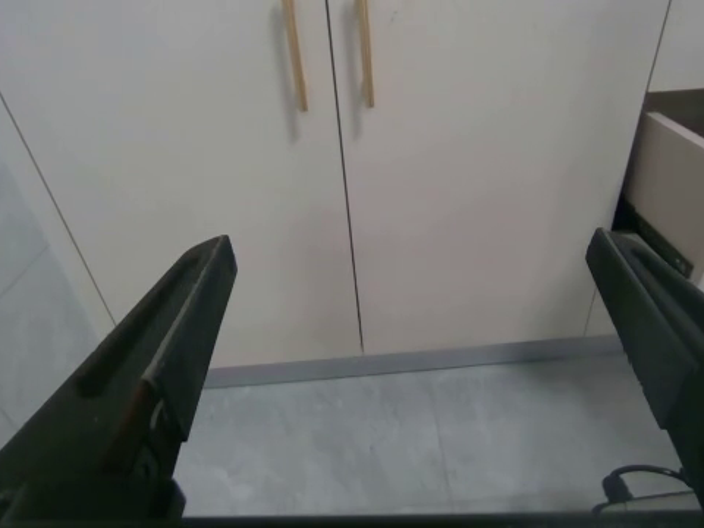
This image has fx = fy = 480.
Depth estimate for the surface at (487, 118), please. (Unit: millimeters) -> Estimated at 630 mm.
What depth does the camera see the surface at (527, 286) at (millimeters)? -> 802 mm.
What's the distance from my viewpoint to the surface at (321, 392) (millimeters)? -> 947 mm.
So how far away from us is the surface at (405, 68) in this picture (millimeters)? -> Looks like 591 mm.
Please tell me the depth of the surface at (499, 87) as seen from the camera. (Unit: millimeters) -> Close to 608 mm.
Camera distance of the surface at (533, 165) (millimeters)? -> Somewhere near 672 mm.
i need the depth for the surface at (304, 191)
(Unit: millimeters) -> I'd estimate 682 mm.
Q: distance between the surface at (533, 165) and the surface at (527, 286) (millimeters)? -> It comes to 226 mm.
